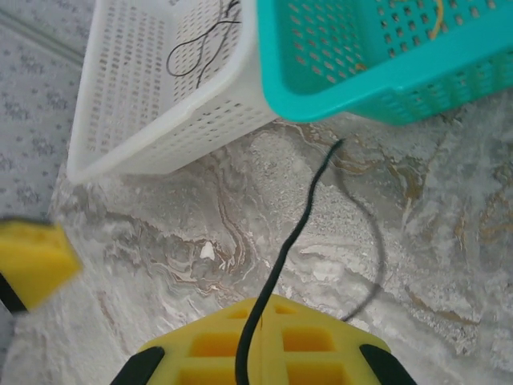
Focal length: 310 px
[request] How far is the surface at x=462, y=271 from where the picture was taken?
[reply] Estimated at 17.8 centimetres.
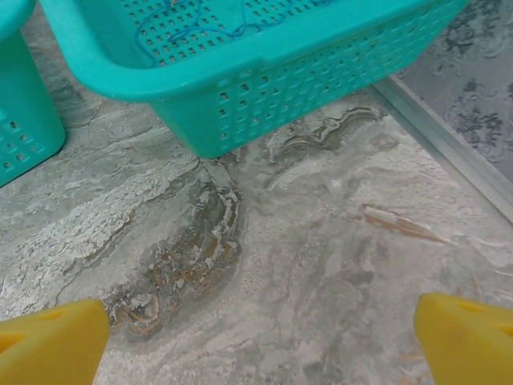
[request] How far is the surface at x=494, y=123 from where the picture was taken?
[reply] It's roughly 25.0 centimetres from the lens.
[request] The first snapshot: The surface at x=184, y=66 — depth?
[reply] Looks like 42.6 centimetres.
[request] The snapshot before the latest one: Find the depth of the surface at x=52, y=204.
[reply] Somewhere near 65.0 centimetres.
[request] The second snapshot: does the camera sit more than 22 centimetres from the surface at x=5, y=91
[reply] No
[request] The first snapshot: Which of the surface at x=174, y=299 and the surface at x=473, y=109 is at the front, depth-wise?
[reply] That would be the surface at x=473, y=109.
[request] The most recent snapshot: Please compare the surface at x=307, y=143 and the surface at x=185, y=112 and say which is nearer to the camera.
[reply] the surface at x=185, y=112
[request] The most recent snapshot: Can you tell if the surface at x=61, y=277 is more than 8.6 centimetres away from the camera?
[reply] Yes
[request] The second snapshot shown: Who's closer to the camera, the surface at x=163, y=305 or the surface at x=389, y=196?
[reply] The surface at x=163, y=305, I think.
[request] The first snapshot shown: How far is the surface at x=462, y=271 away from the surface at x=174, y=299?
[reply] About 26.4 centimetres.
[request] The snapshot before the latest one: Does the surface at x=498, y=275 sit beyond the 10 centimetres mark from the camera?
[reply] Yes
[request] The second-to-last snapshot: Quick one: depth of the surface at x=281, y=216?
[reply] About 26.9 centimetres.
